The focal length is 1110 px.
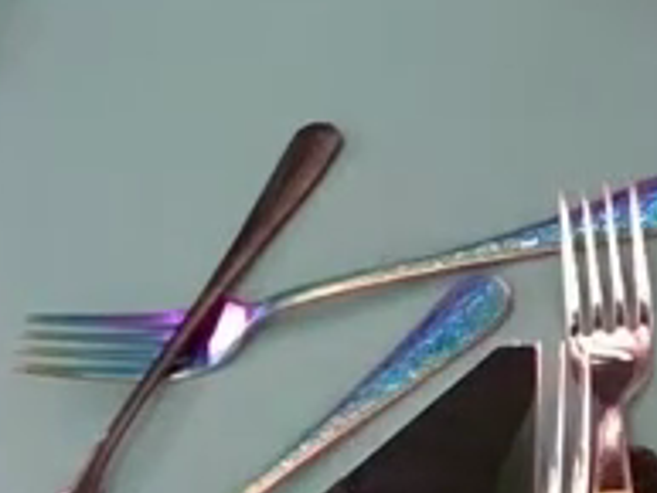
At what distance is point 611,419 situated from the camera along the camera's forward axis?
0.923ft

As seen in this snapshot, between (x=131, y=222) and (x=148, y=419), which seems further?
(x=131, y=222)

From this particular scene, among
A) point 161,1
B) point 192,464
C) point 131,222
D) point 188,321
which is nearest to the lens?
point 192,464

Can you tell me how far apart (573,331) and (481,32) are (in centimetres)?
13.1

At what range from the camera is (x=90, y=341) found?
372 mm

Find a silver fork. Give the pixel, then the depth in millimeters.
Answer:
(604, 304), 304 millimeters

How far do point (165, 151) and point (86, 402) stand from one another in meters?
0.10

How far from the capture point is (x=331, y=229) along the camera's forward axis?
1.186 feet

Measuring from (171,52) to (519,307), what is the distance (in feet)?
0.64

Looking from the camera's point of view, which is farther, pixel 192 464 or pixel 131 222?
pixel 131 222

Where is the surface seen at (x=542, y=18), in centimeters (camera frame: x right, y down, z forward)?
(7.6, -8.0, 37.9)

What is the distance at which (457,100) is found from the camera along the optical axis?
1.221 feet

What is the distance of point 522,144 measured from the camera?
0.35m

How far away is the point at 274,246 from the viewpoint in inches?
14.41

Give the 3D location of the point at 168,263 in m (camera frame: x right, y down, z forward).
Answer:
(-0.050, 0.005, 0.380)

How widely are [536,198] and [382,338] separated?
0.06 meters

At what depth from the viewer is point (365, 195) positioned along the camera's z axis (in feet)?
1.19

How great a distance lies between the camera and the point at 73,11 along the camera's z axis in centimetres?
48.5
